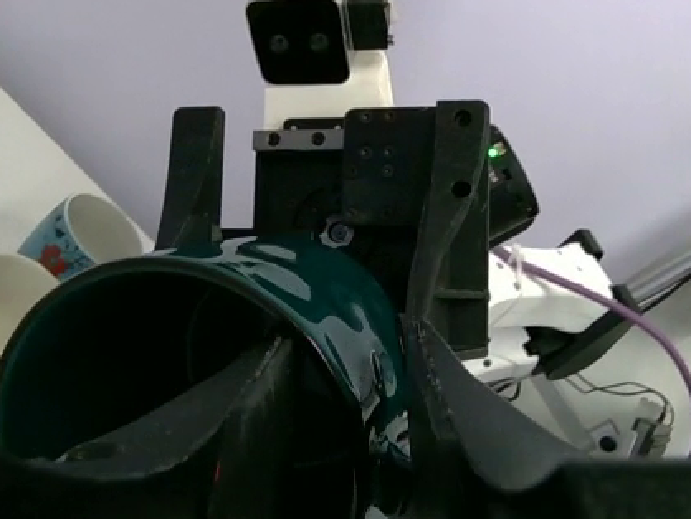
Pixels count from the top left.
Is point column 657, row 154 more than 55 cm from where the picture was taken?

yep

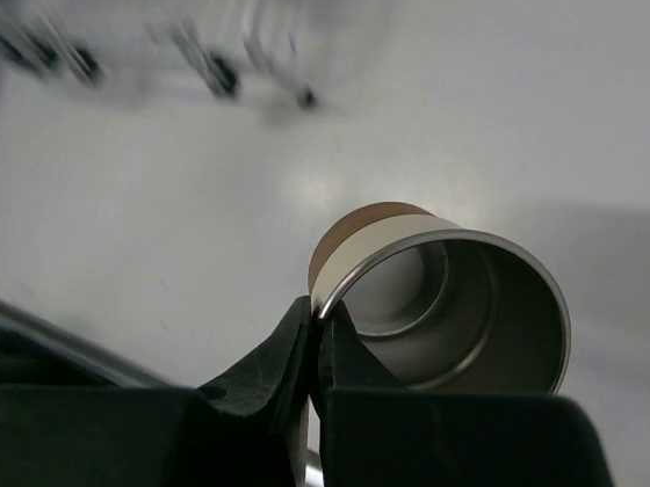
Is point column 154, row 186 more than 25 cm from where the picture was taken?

yep

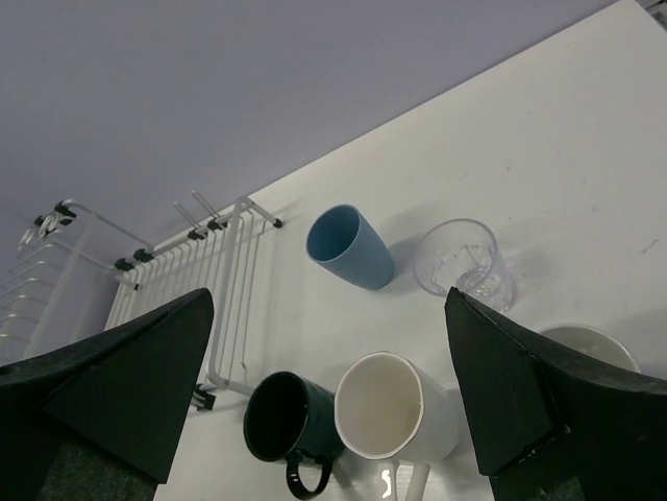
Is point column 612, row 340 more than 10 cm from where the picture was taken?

yep

